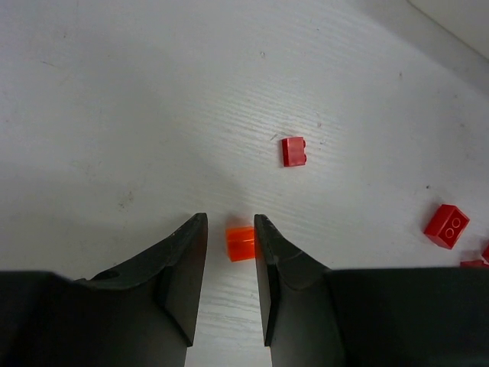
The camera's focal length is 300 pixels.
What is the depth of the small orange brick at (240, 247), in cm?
16.4
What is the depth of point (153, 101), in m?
0.152
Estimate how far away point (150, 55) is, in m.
0.150
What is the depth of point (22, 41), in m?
0.137
